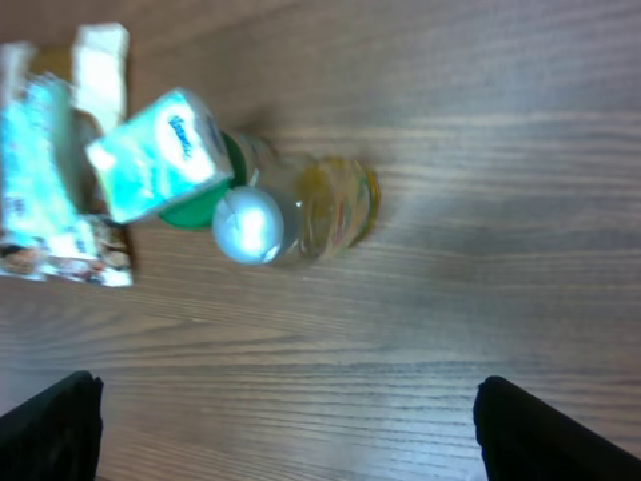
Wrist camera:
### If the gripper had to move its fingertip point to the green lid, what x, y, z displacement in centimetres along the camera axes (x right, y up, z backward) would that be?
(-6.8, 4.9, -17.3)

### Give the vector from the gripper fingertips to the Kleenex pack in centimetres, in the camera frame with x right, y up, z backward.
(-7.7, 7.9, -14.5)

